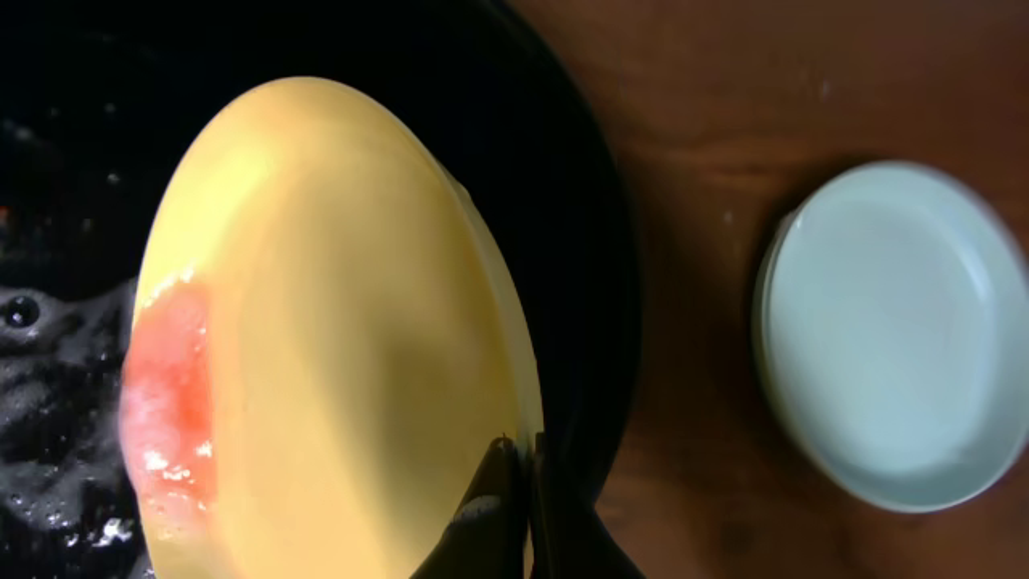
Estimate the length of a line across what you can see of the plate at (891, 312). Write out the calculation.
True span ≈ 19.9 cm
Edges: (891, 163), (891, 509)
Span in pixels = 509 - 163 = 346 px
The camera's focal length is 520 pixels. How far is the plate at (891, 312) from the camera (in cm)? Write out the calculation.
Distance from the camera = focal length * true span / span in pixels = 520 * 19.9 / 346 = 29.9 cm
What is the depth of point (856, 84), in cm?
33.8
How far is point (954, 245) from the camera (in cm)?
32.2
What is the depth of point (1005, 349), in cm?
31.8
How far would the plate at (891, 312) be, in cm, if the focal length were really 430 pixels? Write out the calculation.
Distance from the camera = focal length * true span / span in pixels = 430 * 19.9 / 346 = 24.7 cm
